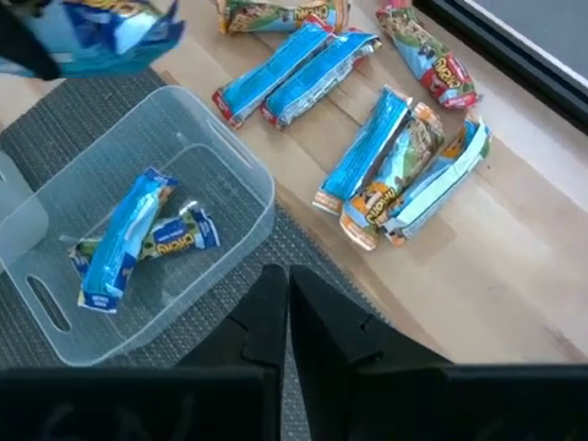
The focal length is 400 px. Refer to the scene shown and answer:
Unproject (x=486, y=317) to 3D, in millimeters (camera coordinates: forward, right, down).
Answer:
(327, 150, 76)

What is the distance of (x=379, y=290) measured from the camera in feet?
1.109

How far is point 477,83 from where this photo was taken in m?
0.380

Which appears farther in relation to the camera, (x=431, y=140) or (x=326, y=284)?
(x=431, y=140)

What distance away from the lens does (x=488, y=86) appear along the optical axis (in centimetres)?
37.8

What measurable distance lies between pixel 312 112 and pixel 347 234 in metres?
0.124

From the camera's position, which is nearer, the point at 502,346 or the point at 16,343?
the point at 502,346

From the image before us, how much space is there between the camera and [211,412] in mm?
34

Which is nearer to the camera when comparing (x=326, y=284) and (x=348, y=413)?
(x=348, y=413)

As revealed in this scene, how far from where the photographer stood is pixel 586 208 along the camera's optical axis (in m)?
0.344

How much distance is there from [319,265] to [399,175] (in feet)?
0.328

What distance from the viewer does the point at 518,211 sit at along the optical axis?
0.347 metres

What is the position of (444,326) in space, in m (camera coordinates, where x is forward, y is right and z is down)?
(0.327, 0.118, 0.084)

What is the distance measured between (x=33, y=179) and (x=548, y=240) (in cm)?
47.9

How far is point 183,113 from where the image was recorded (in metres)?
0.339

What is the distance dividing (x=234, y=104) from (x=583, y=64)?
1.367m

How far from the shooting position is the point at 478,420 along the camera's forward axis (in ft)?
0.123

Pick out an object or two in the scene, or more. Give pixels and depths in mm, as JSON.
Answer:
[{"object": "loose Granola Bars", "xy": [371, 141], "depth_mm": 344}]
